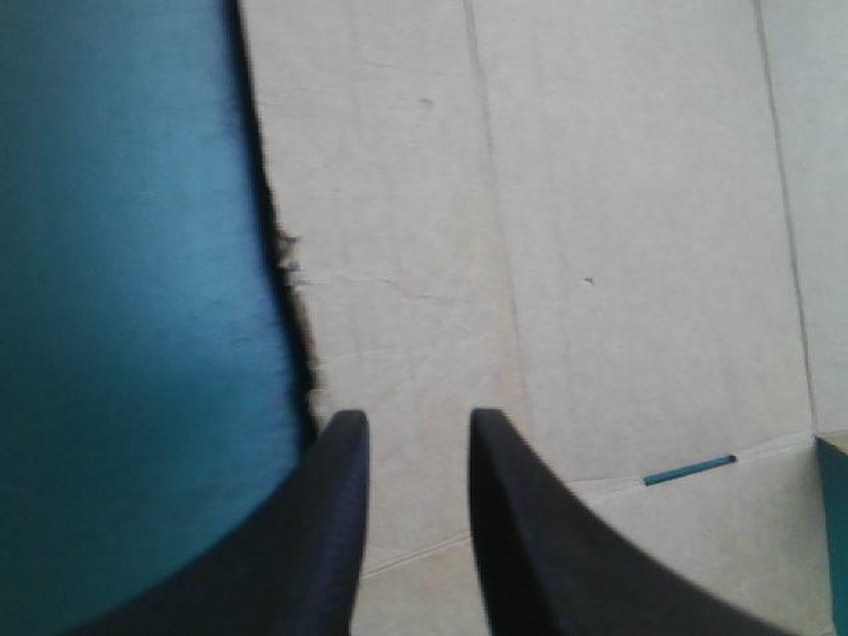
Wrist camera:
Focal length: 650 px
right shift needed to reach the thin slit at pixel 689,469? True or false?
True
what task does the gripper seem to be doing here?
Unclear, no task evident
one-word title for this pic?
Cardboard
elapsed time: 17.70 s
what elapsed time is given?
The elapsed time is 17.70 s.
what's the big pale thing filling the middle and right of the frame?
It looks like a flat sheet of creased cardboard.
